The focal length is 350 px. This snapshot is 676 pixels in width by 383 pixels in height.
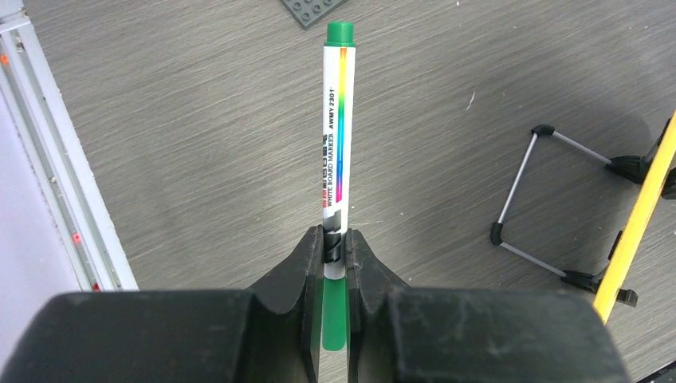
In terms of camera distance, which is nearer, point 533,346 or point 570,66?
point 533,346

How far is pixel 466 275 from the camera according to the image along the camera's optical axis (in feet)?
1.28

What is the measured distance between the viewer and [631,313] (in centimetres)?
39.9

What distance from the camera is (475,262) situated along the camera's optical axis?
39.1cm

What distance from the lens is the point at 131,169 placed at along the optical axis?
0.37 metres

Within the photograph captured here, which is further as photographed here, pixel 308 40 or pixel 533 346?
pixel 308 40

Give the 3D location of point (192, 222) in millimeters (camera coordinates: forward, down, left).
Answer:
(372, 31, 157)

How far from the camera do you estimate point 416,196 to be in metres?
0.39

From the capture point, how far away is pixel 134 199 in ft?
1.21

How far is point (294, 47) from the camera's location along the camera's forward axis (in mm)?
398

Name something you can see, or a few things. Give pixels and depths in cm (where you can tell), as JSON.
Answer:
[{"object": "white marker", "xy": [336, 136], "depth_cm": 12.1}, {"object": "thin wire stand", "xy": [497, 233]}]

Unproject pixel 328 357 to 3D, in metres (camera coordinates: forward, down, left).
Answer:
(0.369, 0.176, 0.010)

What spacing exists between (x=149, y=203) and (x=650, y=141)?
1.959 ft

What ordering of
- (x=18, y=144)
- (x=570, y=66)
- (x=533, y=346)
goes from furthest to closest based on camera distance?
(x=570, y=66) → (x=18, y=144) → (x=533, y=346)

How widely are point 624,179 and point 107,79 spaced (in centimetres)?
61.6

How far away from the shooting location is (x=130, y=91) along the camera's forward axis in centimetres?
38.0

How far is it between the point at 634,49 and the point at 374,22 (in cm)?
33.3

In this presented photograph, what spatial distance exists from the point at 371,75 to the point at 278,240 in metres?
0.22
